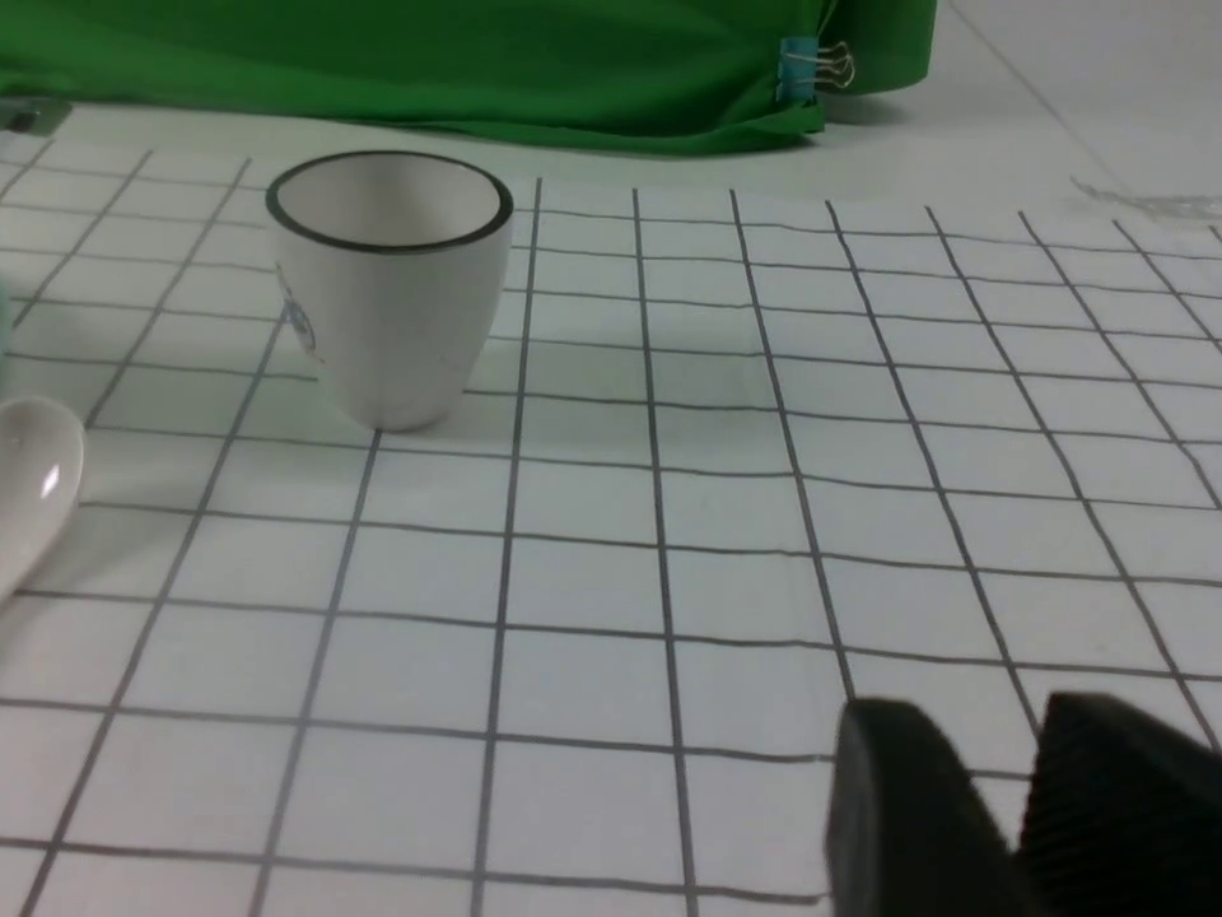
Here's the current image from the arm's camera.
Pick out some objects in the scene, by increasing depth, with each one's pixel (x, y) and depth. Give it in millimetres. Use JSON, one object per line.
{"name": "white cup", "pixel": [392, 265], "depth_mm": 339}
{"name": "blue binder clip", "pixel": [805, 65], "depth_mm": 629}

